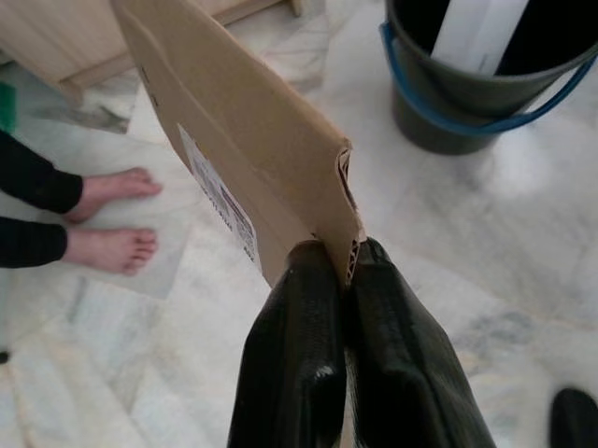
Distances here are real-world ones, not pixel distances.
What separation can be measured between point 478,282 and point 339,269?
2.181 ft

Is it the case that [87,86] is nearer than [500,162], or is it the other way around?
[500,162]

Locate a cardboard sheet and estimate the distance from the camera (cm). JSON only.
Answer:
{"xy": [234, 149], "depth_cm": 12.1}

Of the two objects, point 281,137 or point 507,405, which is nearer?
point 281,137

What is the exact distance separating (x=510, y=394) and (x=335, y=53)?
2.439 feet

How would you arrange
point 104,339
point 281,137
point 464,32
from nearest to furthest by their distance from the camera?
point 281,137 < point 464,32 < point 104,339

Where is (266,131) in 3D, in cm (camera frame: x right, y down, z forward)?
(-0.9, -2.3, 9.5)

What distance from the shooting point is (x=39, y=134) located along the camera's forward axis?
35.43 inches

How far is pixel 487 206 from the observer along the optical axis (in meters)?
0.70

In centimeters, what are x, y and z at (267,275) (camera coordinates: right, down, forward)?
(-1.3, 2.0, 15.0)

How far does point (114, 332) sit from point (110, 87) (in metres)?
0.57

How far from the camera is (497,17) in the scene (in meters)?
0.57

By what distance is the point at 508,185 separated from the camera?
0.70 meters

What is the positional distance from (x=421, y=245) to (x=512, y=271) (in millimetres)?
159

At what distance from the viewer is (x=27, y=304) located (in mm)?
811

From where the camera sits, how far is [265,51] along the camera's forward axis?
0.87 metres

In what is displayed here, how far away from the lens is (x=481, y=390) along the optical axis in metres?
0.61

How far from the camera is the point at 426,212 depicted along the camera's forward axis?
70.9cm
